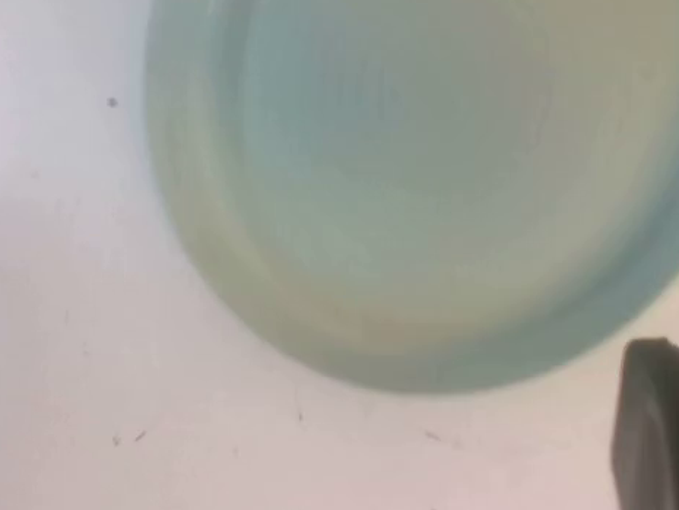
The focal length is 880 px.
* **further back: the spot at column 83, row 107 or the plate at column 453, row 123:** the spot at column 83, row 107
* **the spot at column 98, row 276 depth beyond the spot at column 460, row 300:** 6.8cm
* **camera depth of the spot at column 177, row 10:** 32.3cm
